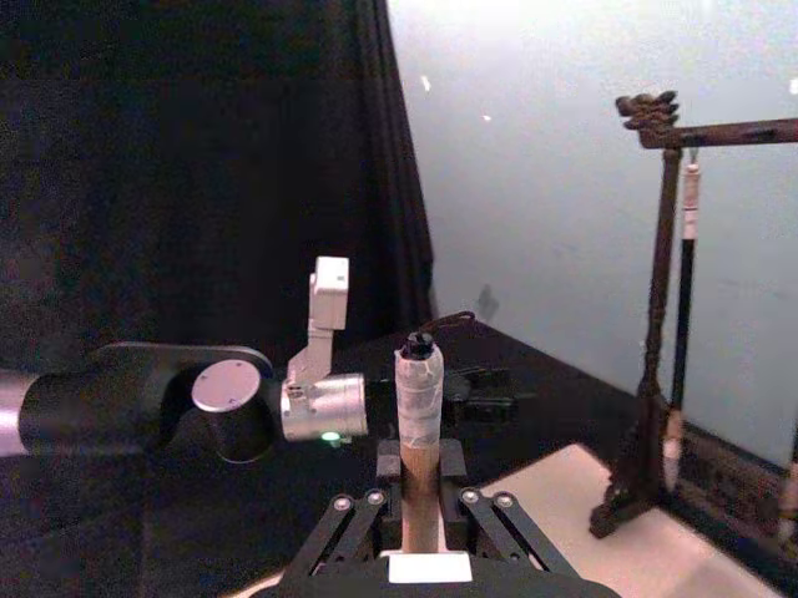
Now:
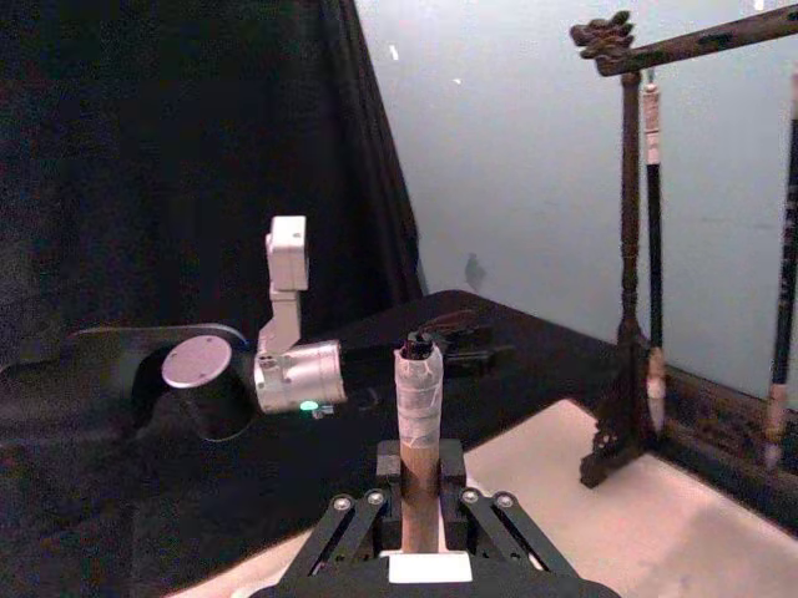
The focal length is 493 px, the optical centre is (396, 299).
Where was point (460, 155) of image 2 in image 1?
[485, 188]
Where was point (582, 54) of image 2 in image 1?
[626, 124]
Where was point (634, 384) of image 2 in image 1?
[649, 441]
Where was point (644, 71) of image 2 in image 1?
[686, 150]
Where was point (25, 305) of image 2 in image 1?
[47, 302]
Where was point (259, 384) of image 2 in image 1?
[285, 412]
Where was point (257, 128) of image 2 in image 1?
[286, 145]
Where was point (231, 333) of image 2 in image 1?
[258, 357]
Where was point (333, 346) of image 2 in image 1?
[359, 380]
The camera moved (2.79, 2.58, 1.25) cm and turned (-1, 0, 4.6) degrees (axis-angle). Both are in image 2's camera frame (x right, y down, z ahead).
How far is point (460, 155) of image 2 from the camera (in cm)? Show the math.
In image 1: (485, 188)
Lens distortion: small
Without the rotation = (485, 188) rotated by (1, 0, -4.6) degrees = (476, 172)
Shift in y = 172 − 155 = 17 px
Pixels from centre = 172 − 299 = -127 px
Depth = (focal length × move down − pixels from centre × move ahead) ÷ shift = (493 × 2.58 − (-127) × 1.25) ÷ 17 = (1271.94 − (-158.75)) ÷ 17 = 1430.69 ÷ 17 = 84.2 cm
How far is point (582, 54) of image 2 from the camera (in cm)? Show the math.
In image 1: (626, 124)
Lens distortion: small
Without the rotation = (626, 124) rotated by (1, 0, -4.6) degrees = (612, 96)
Shift in y = 96 − 54 = 42 px
Pixels from centre = 96 − 299 = -203 px
Depth = (focal length × move down − pixels from centre × move ahead) ÷ shift = (493 × 2.58 − (-203) × 1.25) ÷ 42 = (1271.94 − (-253.75)) ÷ 42 = 1525.69 ÷ 42 = 36.3 cm
